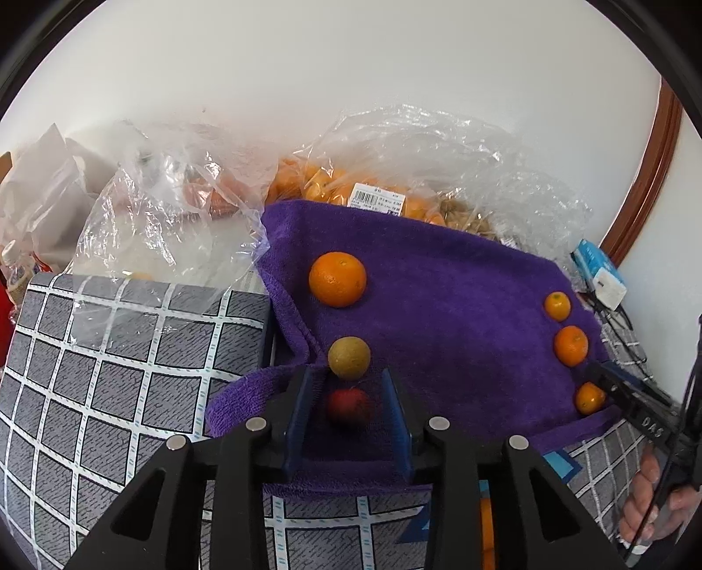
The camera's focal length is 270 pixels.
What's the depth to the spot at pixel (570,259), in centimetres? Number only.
34.5
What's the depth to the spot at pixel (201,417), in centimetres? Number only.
11.8
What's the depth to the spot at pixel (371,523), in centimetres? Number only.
10.3
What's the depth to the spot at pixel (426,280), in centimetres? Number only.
23.3
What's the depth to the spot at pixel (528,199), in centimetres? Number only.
30.2
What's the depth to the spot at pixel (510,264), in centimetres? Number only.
26.5
